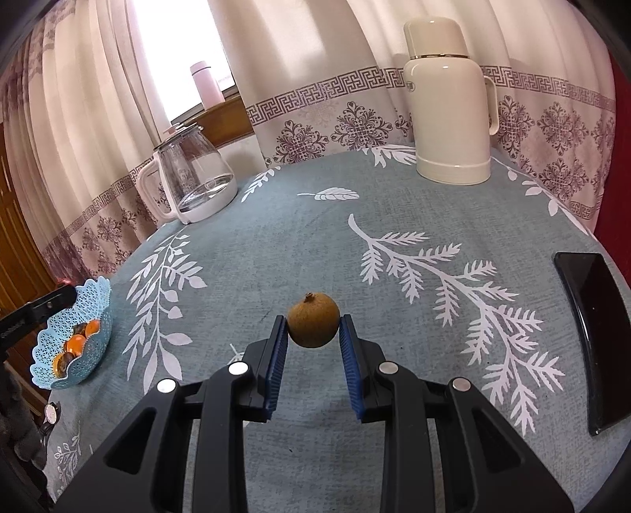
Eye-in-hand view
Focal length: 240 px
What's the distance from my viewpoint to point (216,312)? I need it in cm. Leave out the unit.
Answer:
23.0
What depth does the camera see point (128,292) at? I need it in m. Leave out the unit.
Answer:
0.317
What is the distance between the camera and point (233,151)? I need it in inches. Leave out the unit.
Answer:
24.7
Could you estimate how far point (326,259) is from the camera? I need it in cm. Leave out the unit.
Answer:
24.3
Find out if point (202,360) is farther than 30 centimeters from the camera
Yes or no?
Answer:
no
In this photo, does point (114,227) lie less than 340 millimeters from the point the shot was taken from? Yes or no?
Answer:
no
